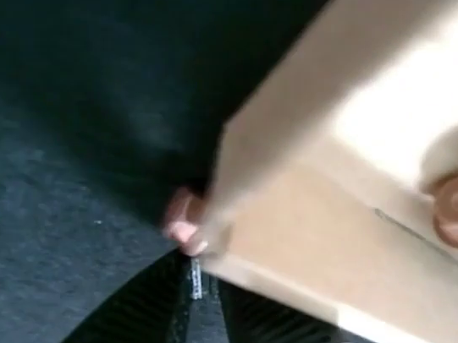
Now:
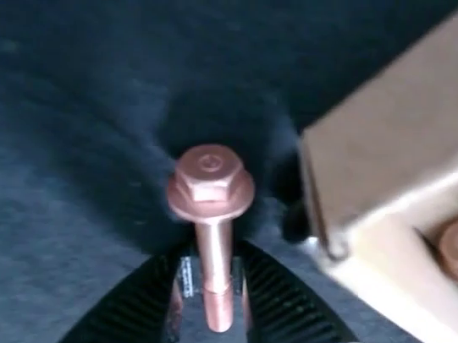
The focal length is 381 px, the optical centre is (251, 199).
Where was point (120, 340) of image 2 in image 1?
on the gripper
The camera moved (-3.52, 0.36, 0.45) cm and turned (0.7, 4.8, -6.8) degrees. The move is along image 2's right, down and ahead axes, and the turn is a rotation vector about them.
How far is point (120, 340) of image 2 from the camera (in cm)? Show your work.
In image 1: it moves with the camera, so can't triangulate
Depth by eye: about 8.3 cm
